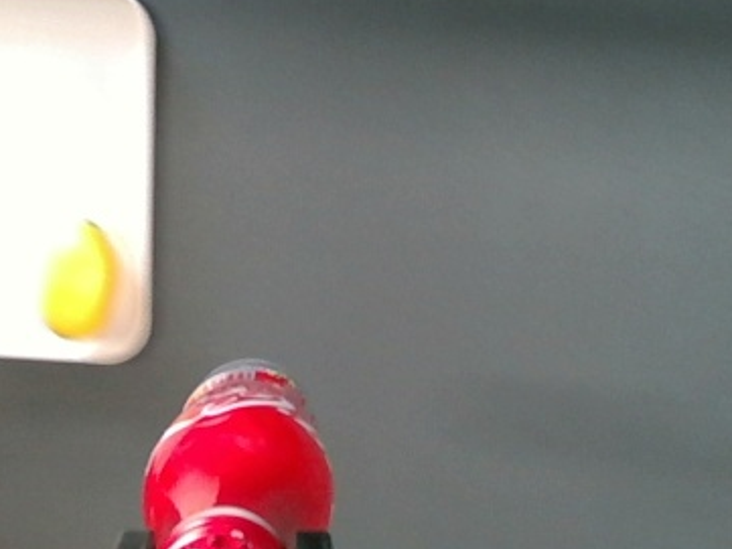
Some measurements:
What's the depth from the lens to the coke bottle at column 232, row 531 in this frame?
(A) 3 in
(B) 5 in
B
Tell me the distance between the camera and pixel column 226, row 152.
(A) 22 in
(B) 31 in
A
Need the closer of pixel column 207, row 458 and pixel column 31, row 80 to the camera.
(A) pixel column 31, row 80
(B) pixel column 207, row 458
B
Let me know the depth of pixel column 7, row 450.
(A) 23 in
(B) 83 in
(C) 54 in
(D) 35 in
A
